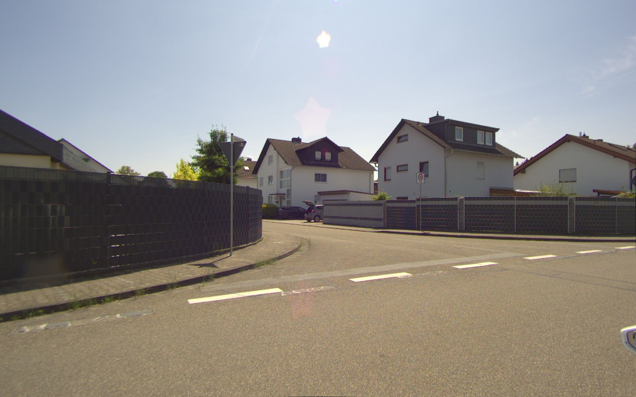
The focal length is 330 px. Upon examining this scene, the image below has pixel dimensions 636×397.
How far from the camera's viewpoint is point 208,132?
19.6 metres

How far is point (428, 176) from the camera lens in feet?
85.5

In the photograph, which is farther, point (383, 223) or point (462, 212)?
point (383, 223)

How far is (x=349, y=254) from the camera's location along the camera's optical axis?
28.5 feet

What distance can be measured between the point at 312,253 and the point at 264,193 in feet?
132

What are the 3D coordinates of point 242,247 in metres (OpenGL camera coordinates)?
(-2.13, -1.24, -8.97)

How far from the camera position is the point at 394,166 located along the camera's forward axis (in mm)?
29607

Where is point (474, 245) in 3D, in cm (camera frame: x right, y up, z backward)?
(497, -140, -1051)

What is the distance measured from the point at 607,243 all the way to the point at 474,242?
548cm

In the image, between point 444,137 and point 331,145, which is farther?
point 331,145

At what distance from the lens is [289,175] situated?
40.7m

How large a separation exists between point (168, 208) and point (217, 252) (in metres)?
1.56

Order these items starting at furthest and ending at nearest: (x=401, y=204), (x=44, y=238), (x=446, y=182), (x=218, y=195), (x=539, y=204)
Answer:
1. (x=446, y=182)
2. (x=401, y=204)
3. (x=539, y=204)
4. (x=218, y=195)
5. (x=44, y=238)

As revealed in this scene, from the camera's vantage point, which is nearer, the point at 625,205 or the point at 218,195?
the point at 218,195

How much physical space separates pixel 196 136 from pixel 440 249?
1615 centimetres

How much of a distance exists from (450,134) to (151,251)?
24.6 meters

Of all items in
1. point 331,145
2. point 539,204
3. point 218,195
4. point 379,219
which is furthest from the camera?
point 331,145

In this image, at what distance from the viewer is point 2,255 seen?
5.30 metres

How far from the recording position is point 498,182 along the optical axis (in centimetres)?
2853

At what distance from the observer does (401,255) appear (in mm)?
8435

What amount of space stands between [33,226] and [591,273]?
34.9 feet

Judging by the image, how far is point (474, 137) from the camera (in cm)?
2772

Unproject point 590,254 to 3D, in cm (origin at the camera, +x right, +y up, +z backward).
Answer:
(772, -147, -933)
